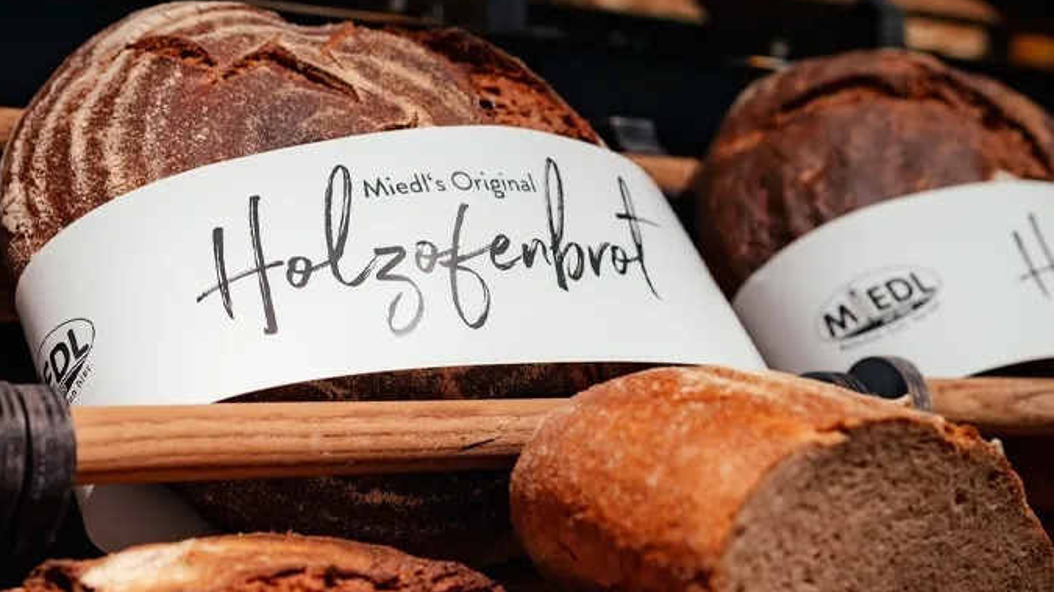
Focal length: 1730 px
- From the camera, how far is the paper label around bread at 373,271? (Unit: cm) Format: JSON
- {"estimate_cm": 63.7}
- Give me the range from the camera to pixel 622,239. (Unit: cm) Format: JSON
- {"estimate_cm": 68.8}
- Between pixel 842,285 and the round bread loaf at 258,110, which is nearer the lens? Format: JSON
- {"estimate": "round bread loaf at 258,110"}
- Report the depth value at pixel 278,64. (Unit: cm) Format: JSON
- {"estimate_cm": 69.2}
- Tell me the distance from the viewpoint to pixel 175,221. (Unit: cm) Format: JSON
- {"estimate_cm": 63.4}
